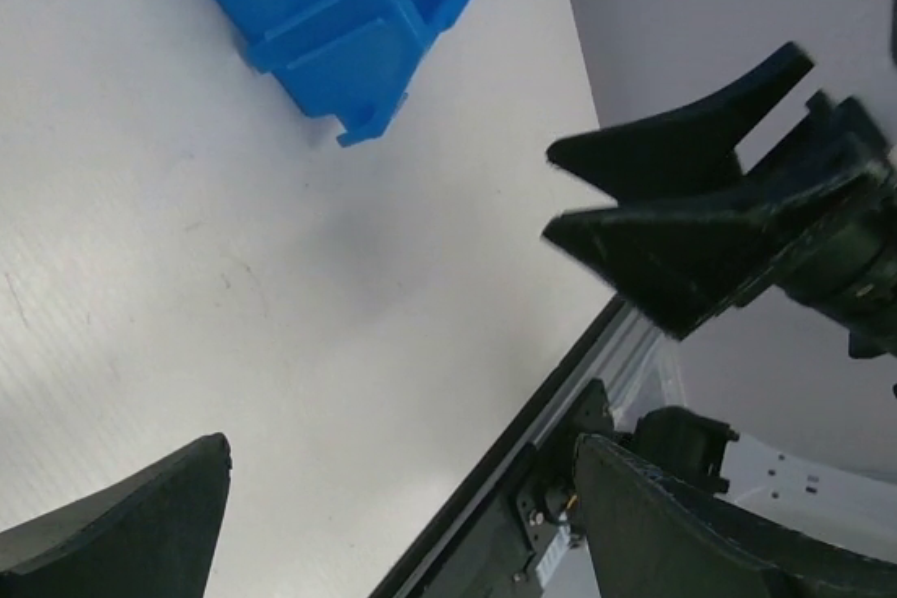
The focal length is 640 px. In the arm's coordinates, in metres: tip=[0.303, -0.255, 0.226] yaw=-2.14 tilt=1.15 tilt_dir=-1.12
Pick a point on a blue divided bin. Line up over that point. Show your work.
Blue divided bin: at (343, 41)
Where the gripper would land: (52, 417)
Offset right in the image: about 0.106 m
Offset up in the image: about 0.185 m
Image right, in the arm's axes = (cos(yaw), sin(yaw)) = (cos(-2.14), sin(-2.14)) = (-0.539, -0.842)
Image up, in the arm's axes = (-sin(yaw), cos(yaw)) = (0.842, -0.539)
Move = offset right * image right + offset up * image up = 0.106 * (-0.539, -0.842) + 0.185 * (0.842, -0.539) = (0.099, -0.189) m
Goal = tip + move = (0.303, -0.255) + (0.099, -0.189) = (0.402, -0.444) m
Distance to move = sqrt(0.099^2 + (-0.189)^2) = 0.213 m
Lined up to begin with (within 0.02 m)? 0.213 >= 0.02, so no
